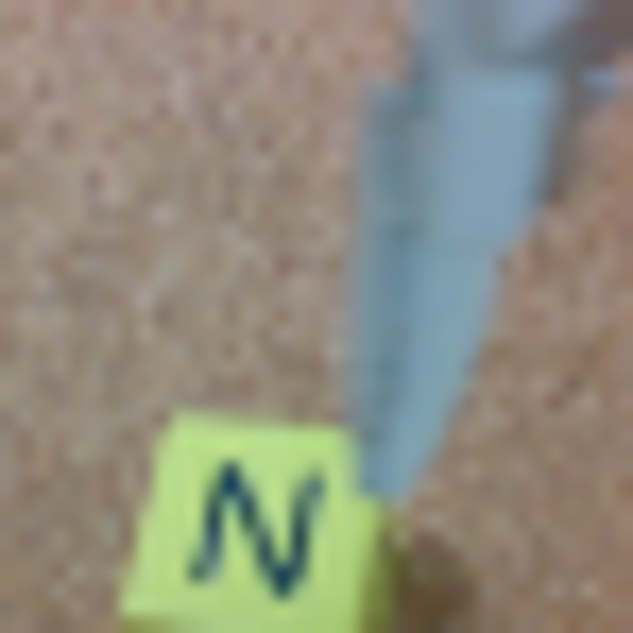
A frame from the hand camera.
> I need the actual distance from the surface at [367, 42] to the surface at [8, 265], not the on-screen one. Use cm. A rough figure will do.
Roughly 8 centimetres
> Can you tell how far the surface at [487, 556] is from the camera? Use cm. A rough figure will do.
Roughly 29 centimetres
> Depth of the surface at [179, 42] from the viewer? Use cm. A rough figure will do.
Roughly 36 centimetres
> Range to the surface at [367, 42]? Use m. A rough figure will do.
Roughly 0.36 metres
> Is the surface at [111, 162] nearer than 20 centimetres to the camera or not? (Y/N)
N
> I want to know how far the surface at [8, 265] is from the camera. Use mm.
Roughly 332 millimetres
